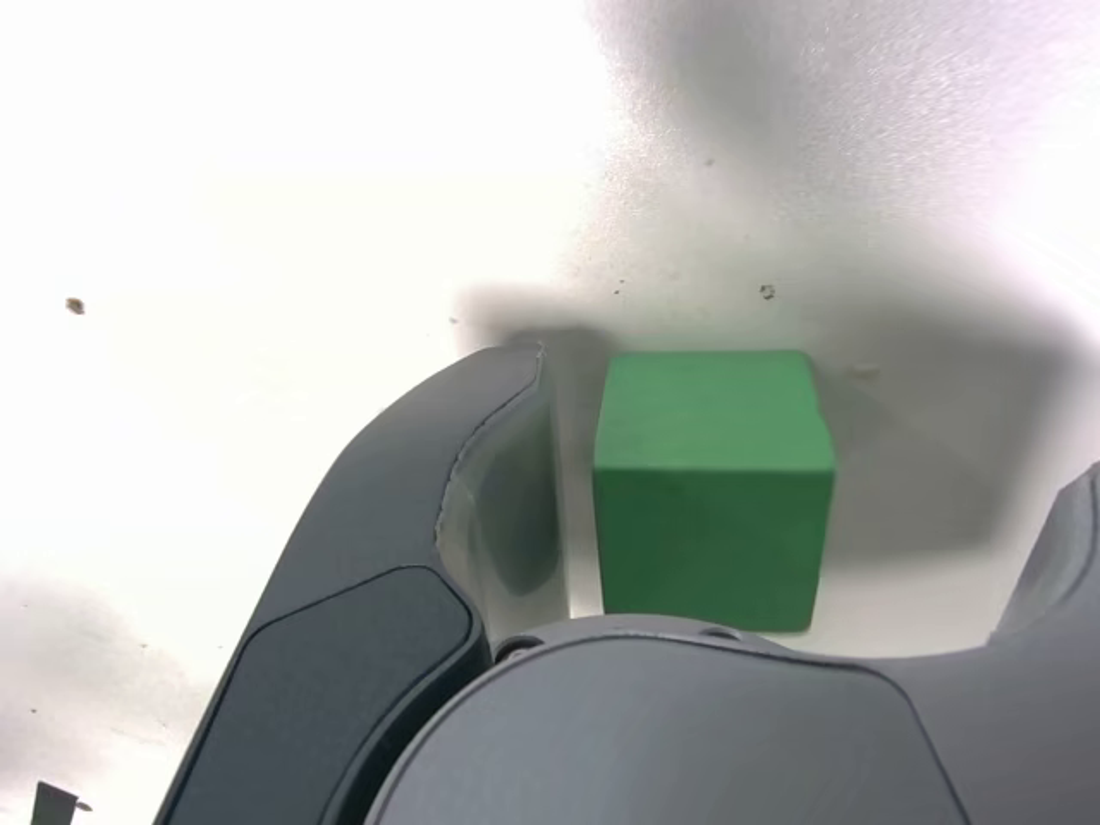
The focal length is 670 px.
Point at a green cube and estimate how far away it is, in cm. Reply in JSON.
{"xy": [714, 487], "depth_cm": 10.5}
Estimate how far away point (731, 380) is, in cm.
12.6
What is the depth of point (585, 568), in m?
0.179
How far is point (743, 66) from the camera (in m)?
0.110
